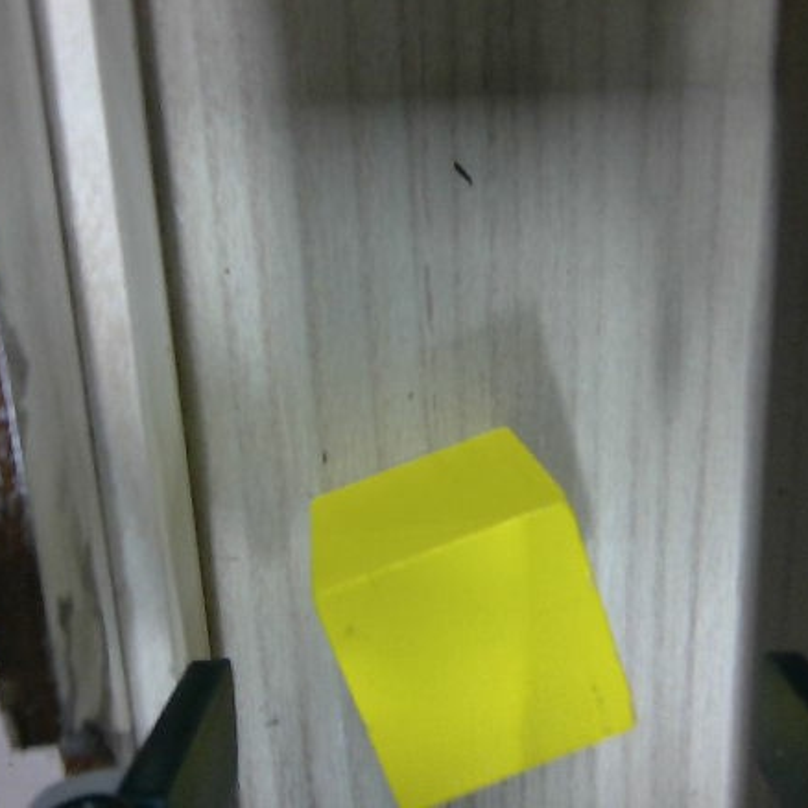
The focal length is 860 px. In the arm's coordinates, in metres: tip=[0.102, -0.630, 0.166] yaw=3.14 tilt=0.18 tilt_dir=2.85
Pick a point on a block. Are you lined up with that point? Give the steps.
Block: at (465, 615)
Going straight down, the gripper lands at: (490, 675)
Offset right in the picture ≈ -0.005 m
Offset up in the picture ≈ 0.014 m
Picture right, in the arm's axes = (cos(yaw), sin(yaw)) = (cos(3.14), sin(3.14)) = (-1.000, 0.002)
Picture up, in the arm's axes = (-sin(yaw), cos(yaw)) = (-0.002, -1.000)
Move = offset right · picture right + offset up · picture up = -0.005 · (-1.000, 0.002) + 0.014 · (-0.002, -1.000) = (0.005, -0.014) m
Target = tip + move = (0.102, -0.630) + (0.005, -0.014) = (0.107, -0.644) m
Distance to move = √(0.005² + (-0.014)²) = 0.015 m
Lined up (within 0.02 m)? 0.015 < 0.02, so yes
